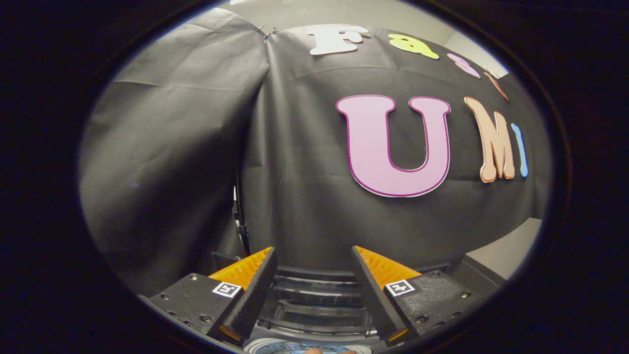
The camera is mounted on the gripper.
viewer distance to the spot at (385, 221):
0.370 metres
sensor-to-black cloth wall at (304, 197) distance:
0.404 metres
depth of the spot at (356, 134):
0.369 metres
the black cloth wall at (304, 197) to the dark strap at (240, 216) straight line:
0.176 metres
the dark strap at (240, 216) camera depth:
0.371 metres
